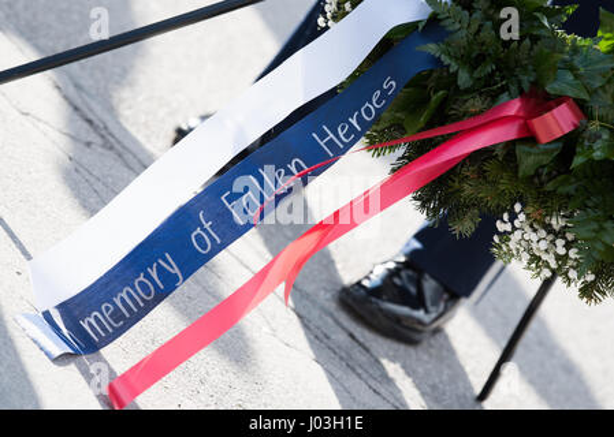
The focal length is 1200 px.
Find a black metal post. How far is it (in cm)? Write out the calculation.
Position in the image: (516, 336)
Opposite edges: (479, 400), (551, 276)
Span in the image = sqrt((551 - 479)^2 + (400 - 276)^2) = 143 px
Physical span ≈ 23.7 cm
Depth = focal length * physical span / span in the image = 1200 * 23.7 / 143 = 198.9 cm
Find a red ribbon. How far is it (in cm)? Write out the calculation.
Position in the image: (330, 227)
Opposite edges: (108, 391), (572, 100)
Span in the image = sqrt((572 - 108)^2 + (391 - 100)^2) = 548 px
Physical span ≈ 70.2 cm
Depth = focal length * physical span / span in the image = 1200 * 70.2 / 548 = 153.7 cm
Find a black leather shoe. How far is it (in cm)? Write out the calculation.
Position in the image: (401, 301)
Opposite edges: (342, 288), (454, 312)
Span in the image = sqrt((454 - 342)^2 + (312 - 288)^2) = 115 px
Physical span ≈ 19.9 cm
Depth = focal length * physical span / span in the image = 1200 * 19.9 / 115 = 207.7 cm
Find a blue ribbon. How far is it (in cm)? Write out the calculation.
Position in the image: (229, 204)
Opposite edges: (64, 340), (442, 32)
Span in the image = sqrt((442 - 64)^2 + (340 - 32)^2) = 488 px
Physical span ≈ 63.2 cm
Depth = focal length * physical span / span in the image = 1200 * 63.2 / 488 = 155.4 cm
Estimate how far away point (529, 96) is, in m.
1.50
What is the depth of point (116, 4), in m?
2.67
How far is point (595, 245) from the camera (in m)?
1.45
